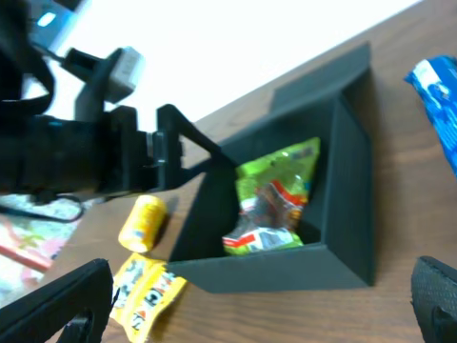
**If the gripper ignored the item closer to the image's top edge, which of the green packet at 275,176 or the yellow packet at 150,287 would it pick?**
the yellow packet

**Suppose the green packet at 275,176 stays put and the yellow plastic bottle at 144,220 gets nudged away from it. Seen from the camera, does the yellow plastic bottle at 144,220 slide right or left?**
left

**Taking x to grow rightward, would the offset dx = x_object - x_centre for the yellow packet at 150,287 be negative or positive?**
negative

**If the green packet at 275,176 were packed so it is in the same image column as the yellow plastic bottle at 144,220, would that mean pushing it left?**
yes

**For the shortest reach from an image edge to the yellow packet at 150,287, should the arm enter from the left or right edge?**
left

